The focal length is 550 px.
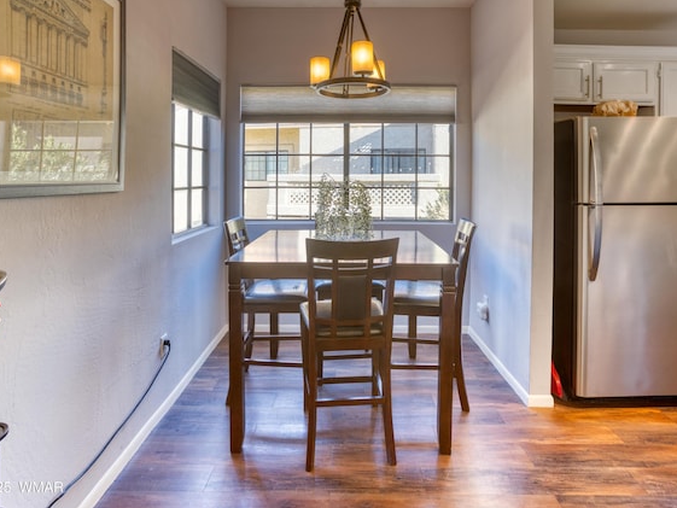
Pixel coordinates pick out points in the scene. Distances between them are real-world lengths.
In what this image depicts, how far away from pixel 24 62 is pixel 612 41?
13.9ft

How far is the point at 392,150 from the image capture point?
4.76 metres

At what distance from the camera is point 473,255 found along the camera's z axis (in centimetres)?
457

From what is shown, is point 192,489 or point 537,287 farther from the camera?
point 537,287

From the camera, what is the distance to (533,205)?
9.91 feet

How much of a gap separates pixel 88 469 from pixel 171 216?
1.48 metres

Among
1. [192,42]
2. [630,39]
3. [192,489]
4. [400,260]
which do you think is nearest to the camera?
[192,489]

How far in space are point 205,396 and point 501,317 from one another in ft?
6.43

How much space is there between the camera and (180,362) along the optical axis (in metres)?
3.28

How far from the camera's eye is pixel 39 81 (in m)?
1.61

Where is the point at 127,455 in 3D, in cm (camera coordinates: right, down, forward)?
(-92, 88, 243)

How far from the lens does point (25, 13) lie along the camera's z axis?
1534 millimetres

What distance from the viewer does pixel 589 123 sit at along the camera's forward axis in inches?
114

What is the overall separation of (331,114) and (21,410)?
3507mm

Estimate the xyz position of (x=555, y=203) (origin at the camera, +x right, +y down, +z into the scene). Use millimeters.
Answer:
(1292, -301, 3249)

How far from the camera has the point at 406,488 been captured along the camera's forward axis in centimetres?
221

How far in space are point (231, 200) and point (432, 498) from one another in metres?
3.15

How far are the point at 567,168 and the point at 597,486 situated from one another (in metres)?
1.72

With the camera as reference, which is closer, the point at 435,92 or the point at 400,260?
the point at 400,260

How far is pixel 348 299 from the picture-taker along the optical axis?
2.37 metres

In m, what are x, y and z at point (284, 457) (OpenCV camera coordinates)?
(-0.24, 0.91, 2.48)

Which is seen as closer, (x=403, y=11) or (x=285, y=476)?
(x=285, y=476)

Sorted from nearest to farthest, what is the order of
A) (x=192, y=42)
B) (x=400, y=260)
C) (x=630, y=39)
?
1. (x=400, y=260)
2. (x=192, y=42)
3. (x=630, y=39)
